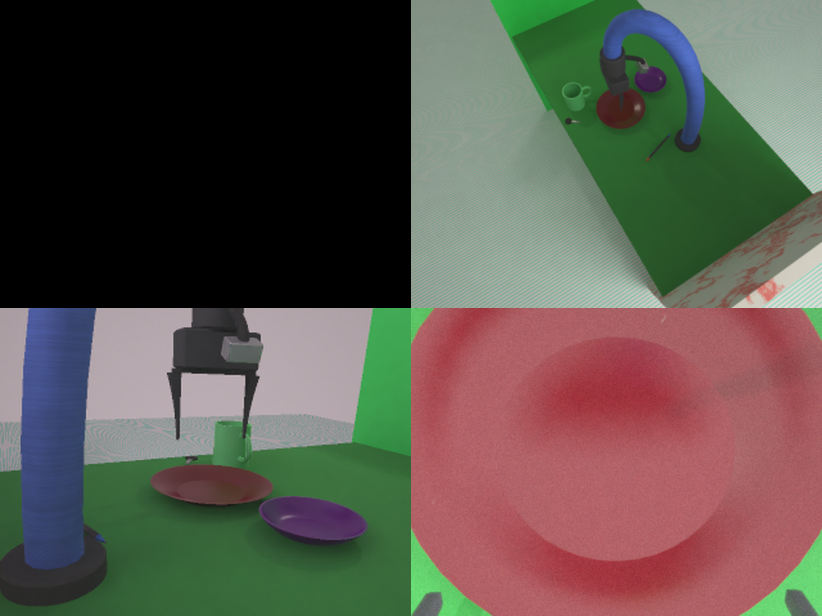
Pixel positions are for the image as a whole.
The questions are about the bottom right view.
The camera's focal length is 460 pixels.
How far off is the plate near (616, 455) from whoever took this picture? A rough figure will do. Reply in plain English. The estimated depth of the plate near (616, 455) from the camera is 20 cm.
Point (471, 615) and point (569, 379): which of them is farther from the lens? Reply in plain English. Out of point (471, 615) and point (569, 379), the one further from the camera is point (471, 615).
Can you tell if point (594, 568) is more than 10 cm away from the camera? Yes or no? Yes.
So how far away from us is point (643, 605) in this picture? A rough figure will do. Reply in plain English. Seen from the camera, point (643, 605) lies at a depth of 22 cm.
Estimate, in the real 3D scene, the distance from the plate near (616, 455) to point (569, 379). A rough figure will do. Reply in plain English. Measured point to point, the plate near (616, 455) and point (569, 379) are 4 cm apart.
